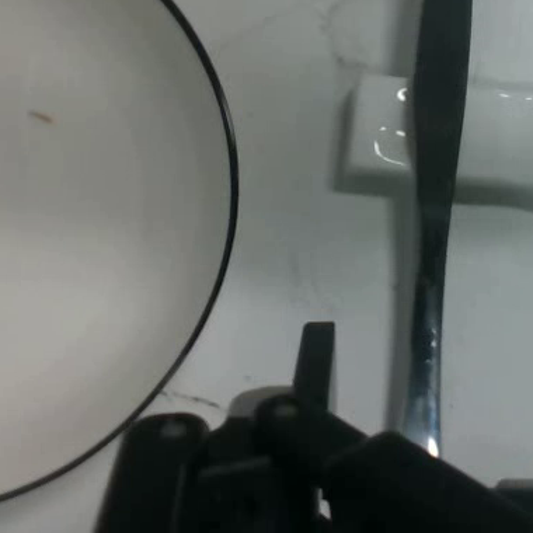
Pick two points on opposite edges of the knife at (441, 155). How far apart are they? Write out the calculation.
Real span ≈ 1.3 cm
Opposite edges: (415, 154), (458, 157)
Span in the image = √((458 − 415)² + (157 − 154)²) = 43 px
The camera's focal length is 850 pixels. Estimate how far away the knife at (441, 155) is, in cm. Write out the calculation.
Depth = focal length × real span ÷ span in the image = 850 × 1.3 ÷ 43 = 25.7 cm
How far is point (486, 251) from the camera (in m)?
0.27
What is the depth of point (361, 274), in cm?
27.0
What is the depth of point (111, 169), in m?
0.27
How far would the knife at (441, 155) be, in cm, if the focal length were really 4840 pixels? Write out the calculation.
Depth = focal length × real span ÷ span in the image = 4840 × 1.3 ÷ 43 = 146.3 cm
